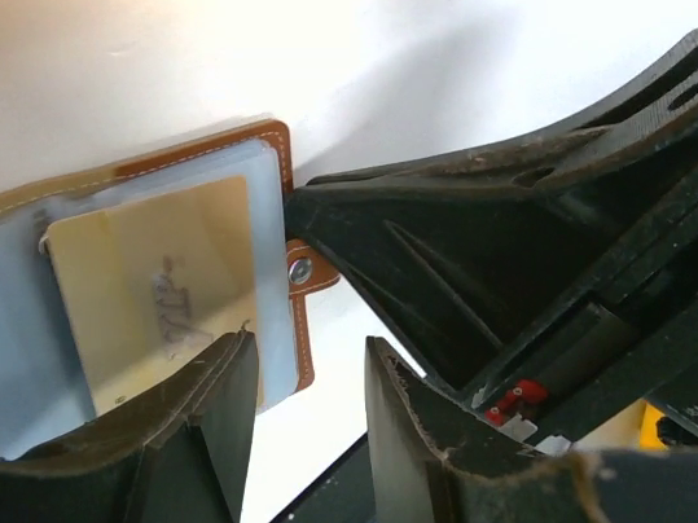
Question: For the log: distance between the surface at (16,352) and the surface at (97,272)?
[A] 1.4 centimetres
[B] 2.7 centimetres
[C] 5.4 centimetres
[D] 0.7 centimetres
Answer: B

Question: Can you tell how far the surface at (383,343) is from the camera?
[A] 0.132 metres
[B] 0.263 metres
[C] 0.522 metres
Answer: A

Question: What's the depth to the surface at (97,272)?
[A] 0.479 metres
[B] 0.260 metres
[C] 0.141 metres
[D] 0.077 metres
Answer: C

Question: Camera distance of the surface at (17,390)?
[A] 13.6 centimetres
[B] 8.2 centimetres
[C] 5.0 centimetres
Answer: A

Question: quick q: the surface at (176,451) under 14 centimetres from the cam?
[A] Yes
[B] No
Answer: A

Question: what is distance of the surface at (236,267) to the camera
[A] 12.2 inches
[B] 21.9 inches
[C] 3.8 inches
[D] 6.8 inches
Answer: D

